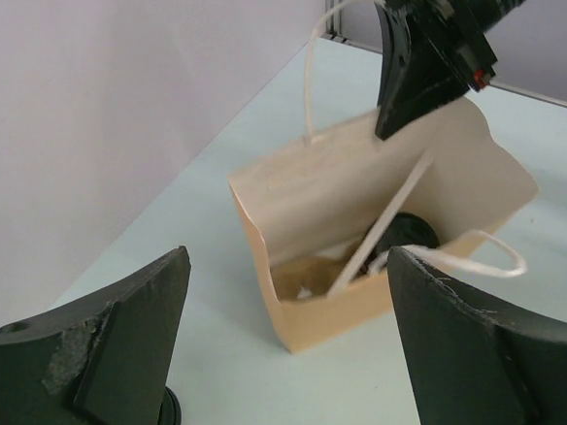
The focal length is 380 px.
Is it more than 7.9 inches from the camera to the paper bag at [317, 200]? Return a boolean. true
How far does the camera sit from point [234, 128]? about 0.727 meters
